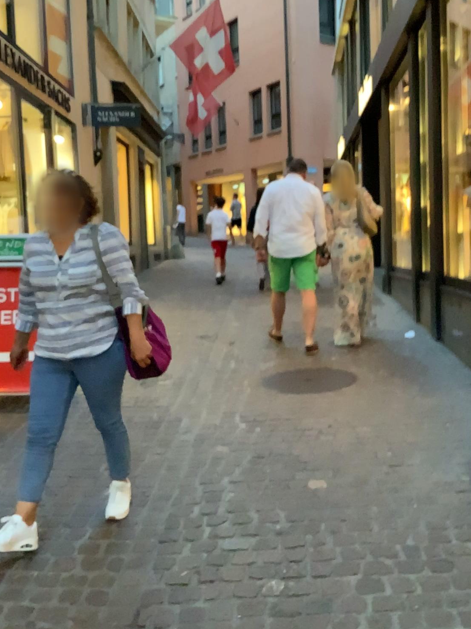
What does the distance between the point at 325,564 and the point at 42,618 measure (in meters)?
1.02

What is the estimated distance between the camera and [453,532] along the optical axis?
2.75 meters

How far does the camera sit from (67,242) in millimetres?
2878

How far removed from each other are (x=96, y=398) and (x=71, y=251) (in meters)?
0.66

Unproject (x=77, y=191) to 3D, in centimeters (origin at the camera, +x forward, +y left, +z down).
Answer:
(282, 65, -51)

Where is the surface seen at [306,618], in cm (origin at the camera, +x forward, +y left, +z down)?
(226, -23, 99)

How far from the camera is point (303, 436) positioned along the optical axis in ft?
13.1

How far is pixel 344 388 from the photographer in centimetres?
492

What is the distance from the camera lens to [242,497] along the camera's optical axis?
3.22 meters

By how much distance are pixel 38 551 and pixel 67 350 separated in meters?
0.81

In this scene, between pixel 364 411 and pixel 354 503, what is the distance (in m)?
1.36

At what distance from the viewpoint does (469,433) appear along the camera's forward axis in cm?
385

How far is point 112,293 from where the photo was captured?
2.87 m

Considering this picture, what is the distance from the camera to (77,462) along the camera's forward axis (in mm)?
3735

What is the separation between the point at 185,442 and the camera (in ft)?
13.1

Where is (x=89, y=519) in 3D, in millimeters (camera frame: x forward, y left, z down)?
(3092, 643, 905)
